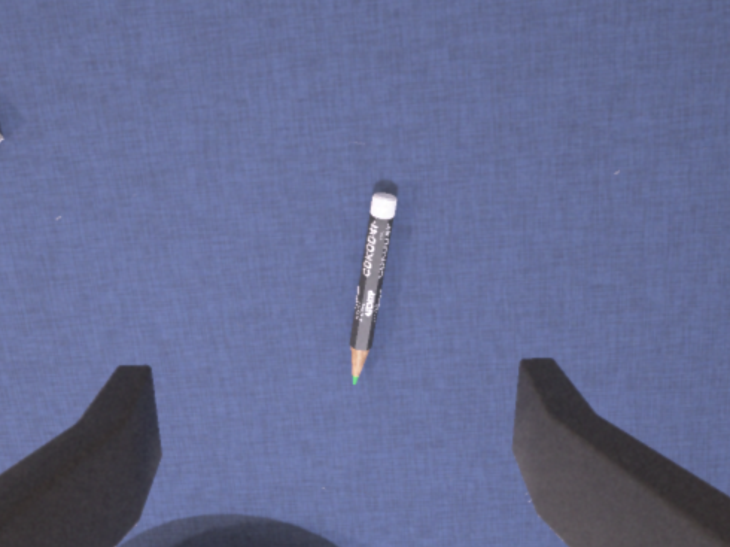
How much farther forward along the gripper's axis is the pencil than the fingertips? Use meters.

approximately 0.17 m

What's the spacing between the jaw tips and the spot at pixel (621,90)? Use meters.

approximately 0.23 m

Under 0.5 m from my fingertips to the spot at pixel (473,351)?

yes

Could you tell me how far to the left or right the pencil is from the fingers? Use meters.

right 0.02 m

